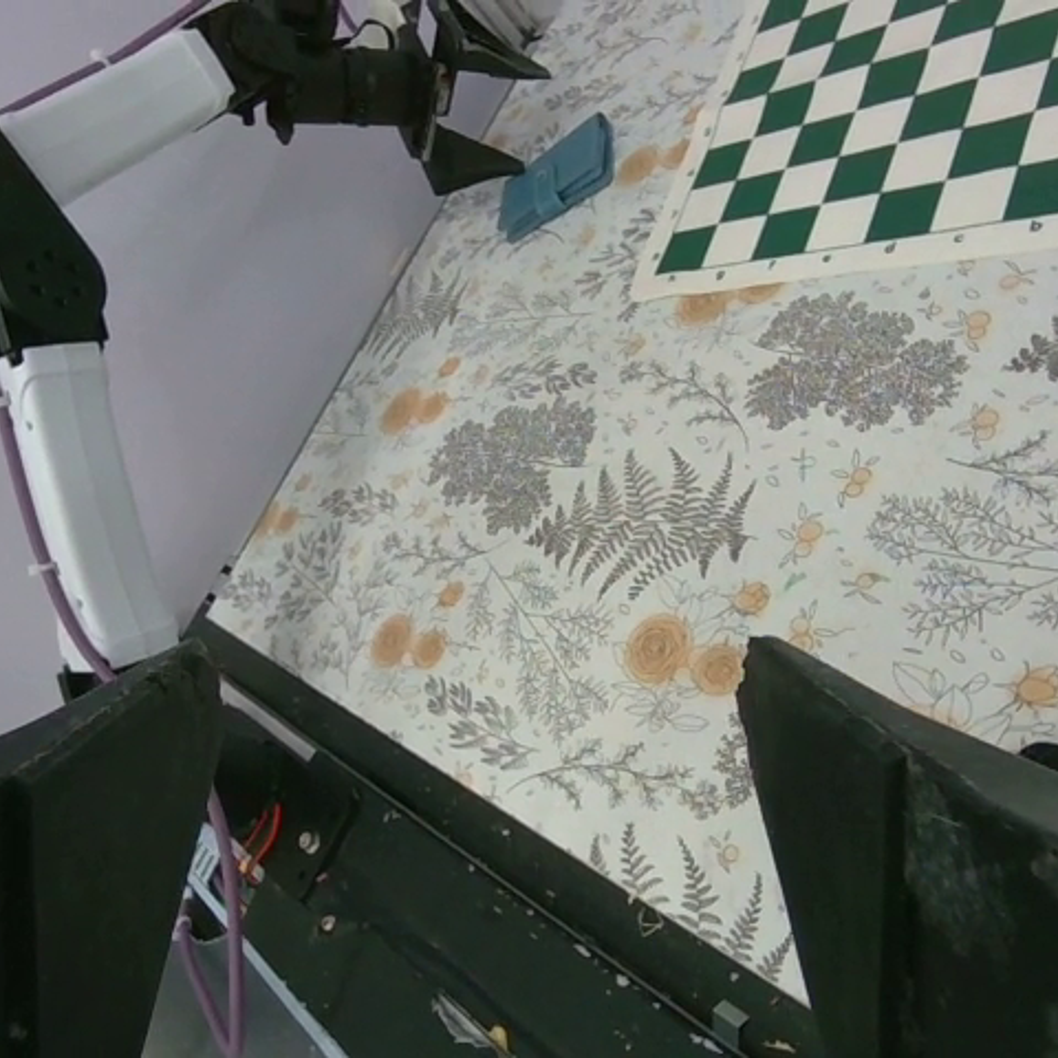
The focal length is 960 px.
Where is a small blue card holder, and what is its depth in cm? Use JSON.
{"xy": [563, 177], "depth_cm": 76.1}
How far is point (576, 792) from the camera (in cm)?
49.5
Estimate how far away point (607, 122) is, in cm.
78.1
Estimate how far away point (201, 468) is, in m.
0.907
